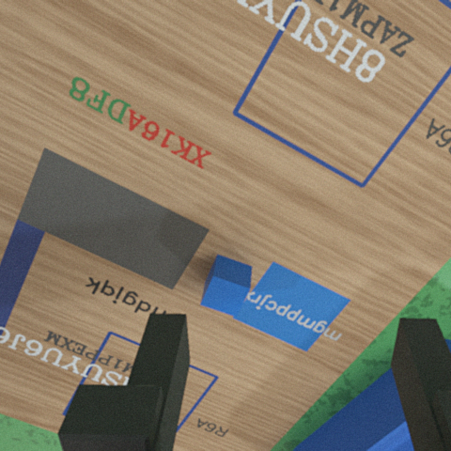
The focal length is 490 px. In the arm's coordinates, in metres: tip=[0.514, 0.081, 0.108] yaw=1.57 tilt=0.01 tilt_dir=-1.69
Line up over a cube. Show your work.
Cube: at (226, 286)
Where the gripper would land: (286, 197)
Error right in the image ≈ -0.032 m
Error up in the image ≈ -0.044 m
Image right, in the arm's axes = (cos(yaw), sin(yaw)) = (cos(1.57), sin(1.57)) = (0.001, 1.000)
Image up, in the arm's axes = (-sin(yaw), cos(yaw)) = (-1.000, 0.001)
Move = error right × image right + error up × image up = -0.032 × (0.001, 1.000) + (-0.044) × (-1.000, 0.001) = (0.044, -0.032) m
Target = tip + move = (0.514, 0.081) + (0.044, -0.032) = (0.558, 0.049) m
Length of the move = √(0.044² + (-0.032)²) = 0.054 m
Lined up before the move (within 0.02 m)? 0.054 ≥ 0.02, so no
